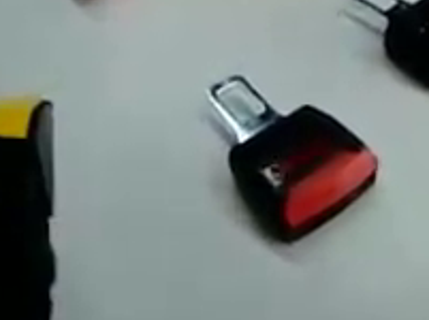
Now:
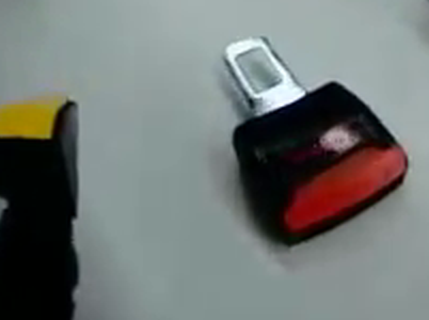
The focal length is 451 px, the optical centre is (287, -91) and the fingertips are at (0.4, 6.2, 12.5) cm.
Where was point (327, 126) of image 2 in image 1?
[309, 139]
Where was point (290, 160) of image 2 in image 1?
[281, 168]
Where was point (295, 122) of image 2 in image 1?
[280, 139]
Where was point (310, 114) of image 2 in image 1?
[292, 131]
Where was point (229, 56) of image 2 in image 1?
[211, 95]
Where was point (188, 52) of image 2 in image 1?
[170, 94]
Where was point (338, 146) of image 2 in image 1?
[320, 153]
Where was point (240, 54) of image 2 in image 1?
[221, 92]
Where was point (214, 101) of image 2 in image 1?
[203, 133]
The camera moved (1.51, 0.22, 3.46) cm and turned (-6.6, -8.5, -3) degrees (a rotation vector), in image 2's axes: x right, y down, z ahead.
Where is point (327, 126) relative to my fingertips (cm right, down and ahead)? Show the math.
Match in image 1: (309, 139)
Lens distortion: too large to triangulate
Depth by eye: about 13.8 cm
Right of the camera: about 1.3 cm
Down from the camera: about 7.3 cm
Offset = (right, down, depth) - fingertips = (1.3, 7.3, 13.8) - (0.4, 6.2, 12.5) = (0.9, 1.1, 1.3) cm
Between the fingers? maybe
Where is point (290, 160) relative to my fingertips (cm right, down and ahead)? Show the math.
Match in image 1: (281, 168)
Lens distortion: too large to triangulate
Depth by eye: about 12.9 cm
Right of the camera: about 0.1 cm
Down from the camera: about 8.1 cm
Offset = (right, down, depth) - fingertips = (0.1, 8.1, 12.9) - (0.4, 6.2, 12.5) = (-0.3, 1.9, 0.4) cm
Between the fingers? no
